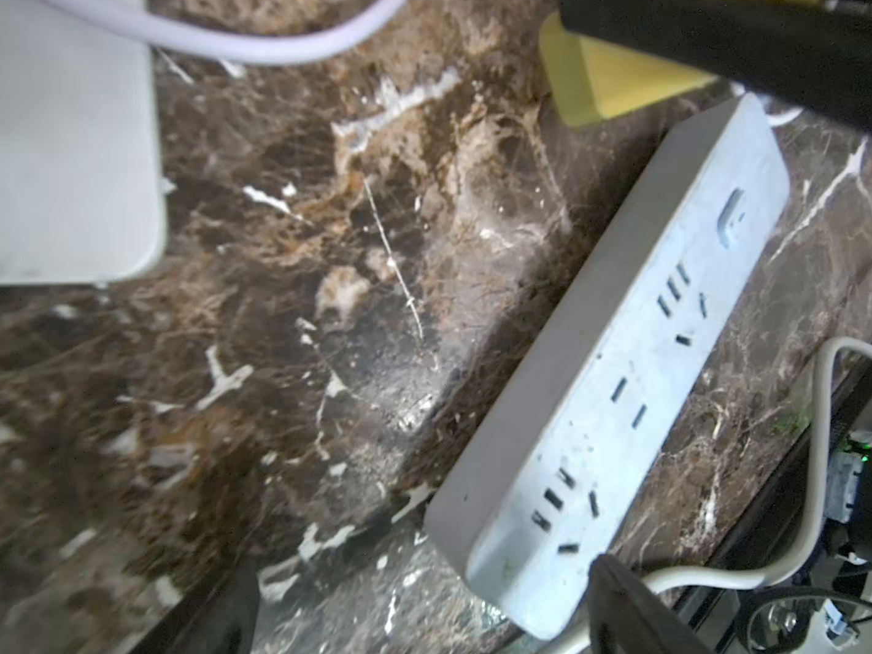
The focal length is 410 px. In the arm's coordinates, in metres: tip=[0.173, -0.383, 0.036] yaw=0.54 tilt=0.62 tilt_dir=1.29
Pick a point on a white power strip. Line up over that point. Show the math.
White power strip: at (617, 385)
Spot straight below the gripper: (375, 528)
Offset right in the image ~ 0.063 m
Offset up in the image ~ 0.037 m
Image right, in the arm's axes = (cos(yaw), sin(yaw)) = (cos(0.54), sin(0.54)) = (0.858, 0.514)
Image up, in the arm's axes = (-sin(yaw), cos(yaw)) = (-0.514, 0.858)
Move = offset right * image right + offset up * image up = 0.063 * (0.858, 0.514) + 0.037 * (-0.514, 0.858) = (0.035, 0.064) m
Target = tip + move = (0.173, -0.383) + (0.035, 0.064) = (0.208, -0.319) m
Distance to move = sqrt(0.035**2 + 0.064**2) = 0.073 m
Lined up before the move (within 0.02 m)? 0.073 >= 0.02, so no
